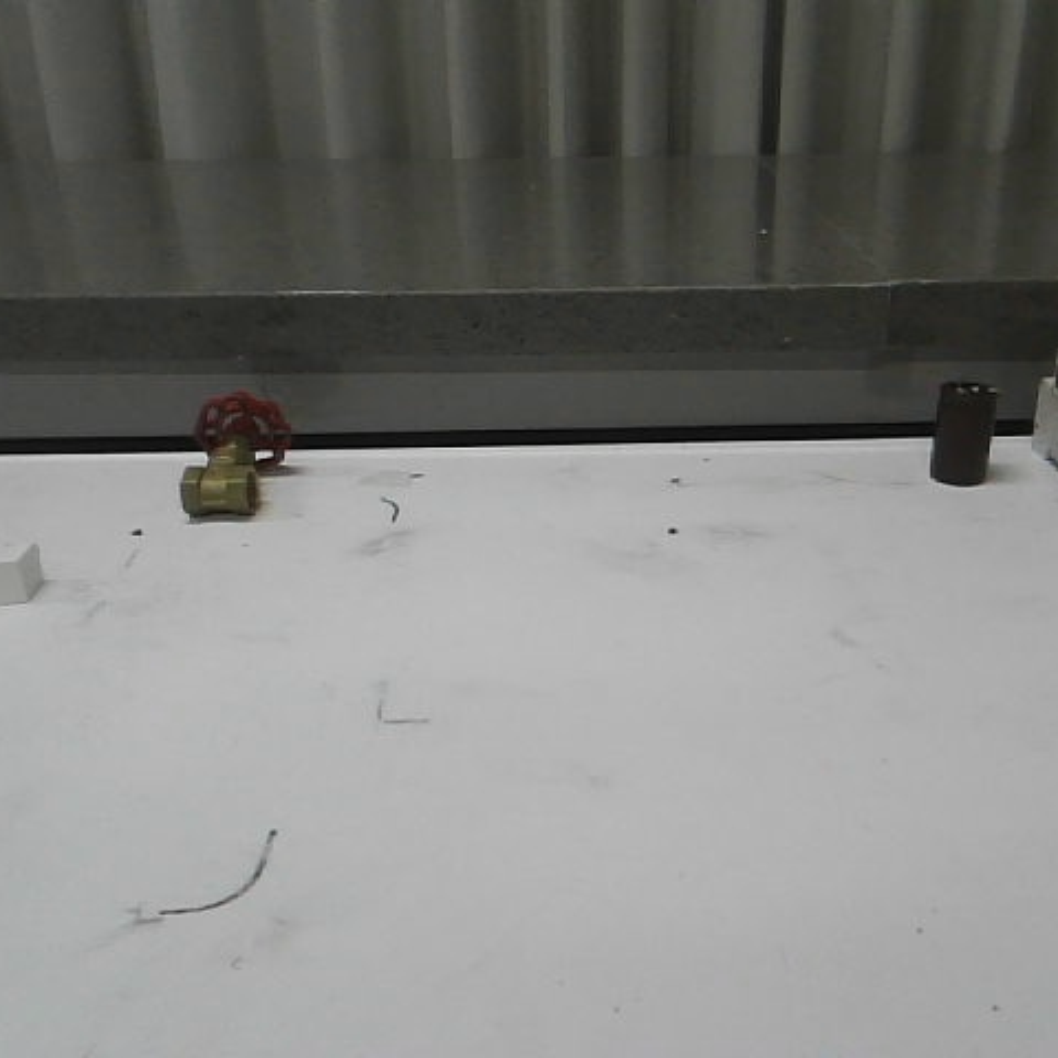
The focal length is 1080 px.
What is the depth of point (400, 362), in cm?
64.0
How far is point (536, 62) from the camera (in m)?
1.253
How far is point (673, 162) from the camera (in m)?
1.274
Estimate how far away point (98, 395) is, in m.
0.659
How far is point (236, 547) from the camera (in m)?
0.538
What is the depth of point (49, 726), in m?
0.404
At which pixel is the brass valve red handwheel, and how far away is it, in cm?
(245, 437), 60.2 cm
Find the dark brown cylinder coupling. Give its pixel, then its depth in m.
(962, 437), 0.578 m
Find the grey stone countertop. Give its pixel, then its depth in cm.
(12, 263), 128.2 cm
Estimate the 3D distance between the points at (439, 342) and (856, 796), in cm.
37.7
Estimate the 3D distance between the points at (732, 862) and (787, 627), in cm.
14.6
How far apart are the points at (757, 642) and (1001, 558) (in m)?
0.146
